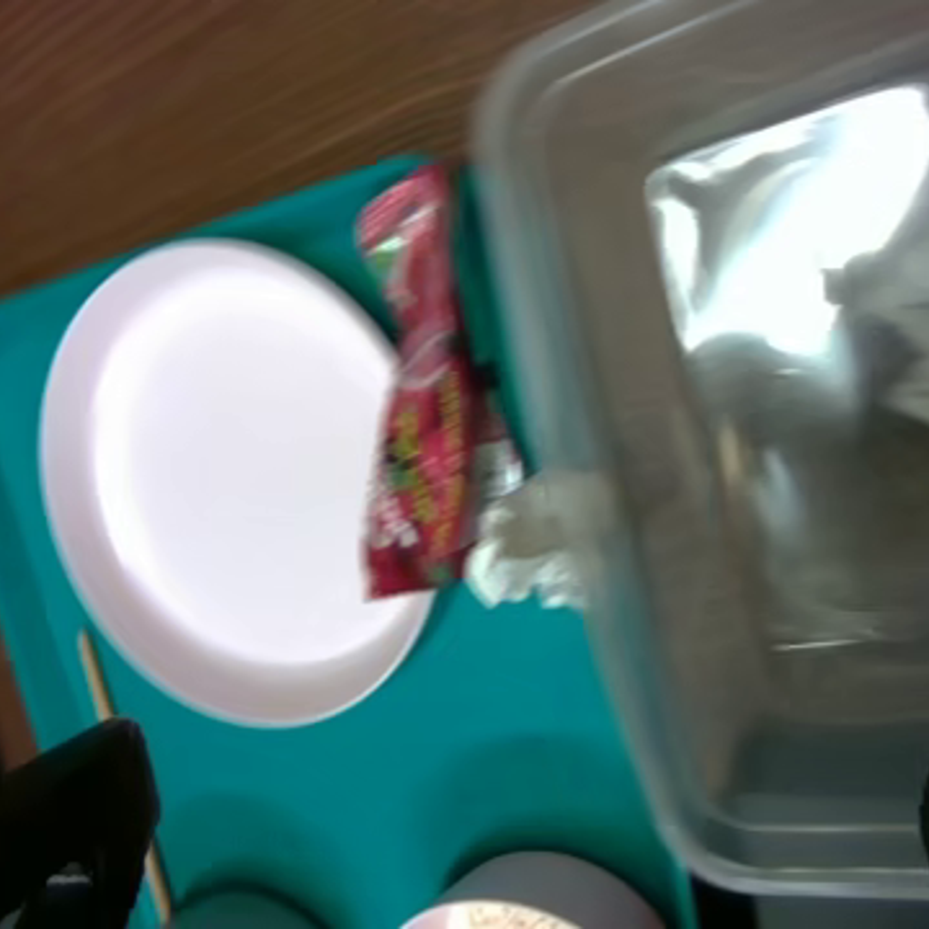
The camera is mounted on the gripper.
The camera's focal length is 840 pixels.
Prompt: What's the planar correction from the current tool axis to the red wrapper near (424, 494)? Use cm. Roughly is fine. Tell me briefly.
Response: Move the gripper 3 cm left and 5 cm down.

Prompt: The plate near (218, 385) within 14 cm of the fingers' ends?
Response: no

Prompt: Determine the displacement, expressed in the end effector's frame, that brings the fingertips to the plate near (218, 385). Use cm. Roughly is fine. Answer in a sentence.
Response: It's 12 cm left, 4 cm down and 23 cm forward in the gripper's frame.

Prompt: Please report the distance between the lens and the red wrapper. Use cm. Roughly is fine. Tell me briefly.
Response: I'd say 26 cm.

